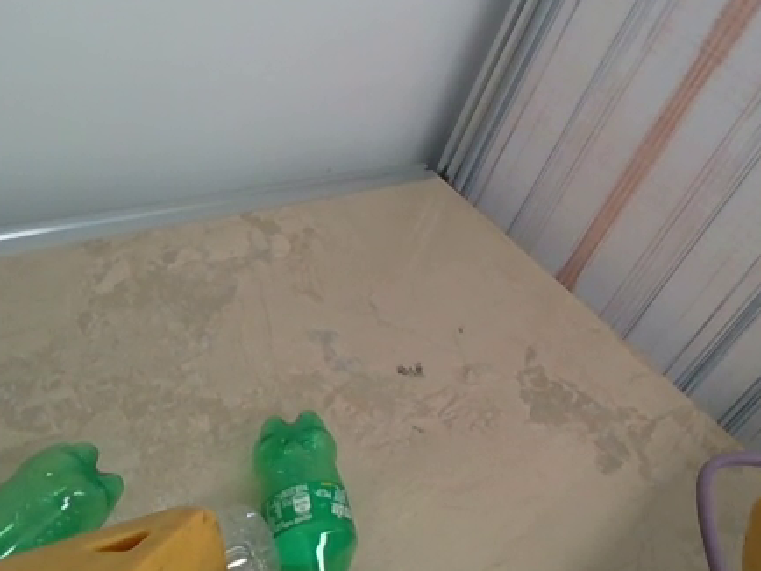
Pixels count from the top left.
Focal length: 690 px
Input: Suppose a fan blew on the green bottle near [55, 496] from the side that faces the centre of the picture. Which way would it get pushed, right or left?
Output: left
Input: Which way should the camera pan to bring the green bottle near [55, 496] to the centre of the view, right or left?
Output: left
